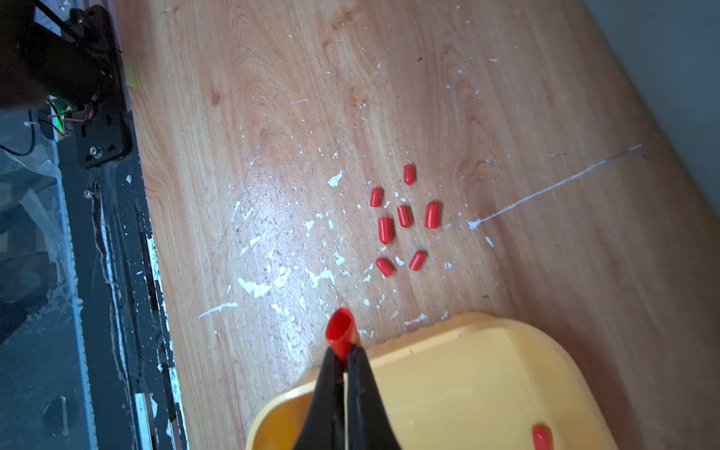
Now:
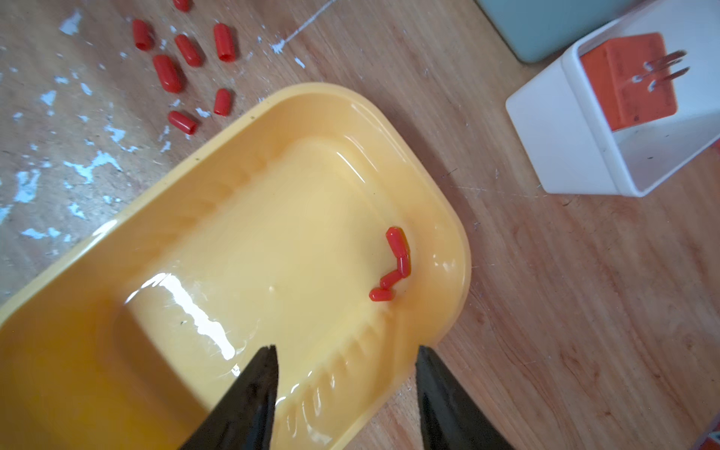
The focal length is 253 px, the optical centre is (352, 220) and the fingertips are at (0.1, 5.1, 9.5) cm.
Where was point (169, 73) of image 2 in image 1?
[386, 231]
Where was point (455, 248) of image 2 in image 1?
out of view
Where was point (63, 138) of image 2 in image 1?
[309, 253]
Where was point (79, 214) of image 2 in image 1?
[303, 306]
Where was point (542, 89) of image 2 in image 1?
out of view
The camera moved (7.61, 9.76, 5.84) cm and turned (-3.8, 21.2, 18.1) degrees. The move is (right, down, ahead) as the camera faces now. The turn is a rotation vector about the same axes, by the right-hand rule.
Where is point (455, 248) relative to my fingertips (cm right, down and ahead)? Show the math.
Same point in image 1: out of view, so can't triangulate
Depth ≈ 17.1 cm
Right of the camera = (x − centre x) × depth / focal length = (455 − 352) × 17.1 / 253 = 7.0 cm
Down from the camera = (y − centre y) × depth / focal length = (248 − 220) × 17.1 / 253 = 1.9 cm
Offset = (right, down, depth) − fingertips = (7.0, 1.9, 17.1) − (0.1, 5.1, 9.5) = (6.9, -3.2, 7.6) cm
Would closing now pinch that exact spot? no
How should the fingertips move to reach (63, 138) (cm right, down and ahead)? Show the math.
Same point in image 1: (309, 253)
Lens distortion: small
With the camera's turn undone = (309, 253) rotated by (3.8, -21.2, -18.1) degrees = (216, 269)
Disparity in x = 216 − 63 = 153 px
Pixels from centre = 216 − 352 = -136 px
Depth = (focal length × move right − pixels from centre × move ahead) / disparity = (253 × 7.61 − (-136) × 5.84) / 153 = (1925.33 − (-794.24)) / 153 = 2719.57 / 153 = 17.8 cm
Right of the camera ≈ -20.4 cm
Down from the camera ≈ -5.4 cm
Offset = (right, down, depth) − fingertips = (-20.4, -5.4, 17.8) − (0.1, 5.1, 9.5) = (-20.5, -10.5, 8.3) cm
Would closing now pinch that exact spot? no
